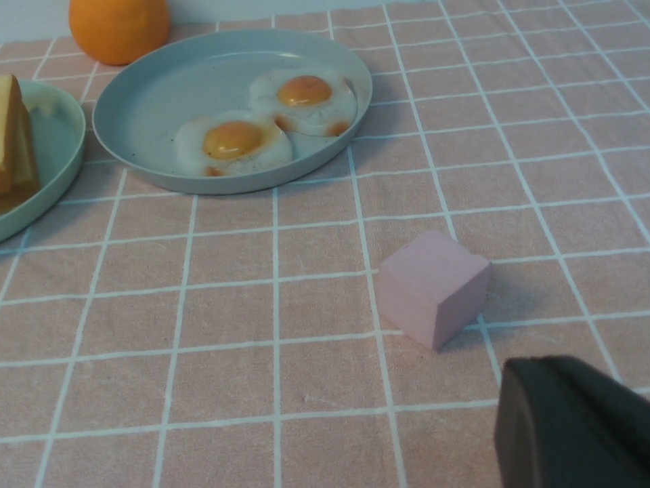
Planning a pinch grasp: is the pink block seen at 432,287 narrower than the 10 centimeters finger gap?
yes
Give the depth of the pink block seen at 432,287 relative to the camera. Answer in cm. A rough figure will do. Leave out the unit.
26
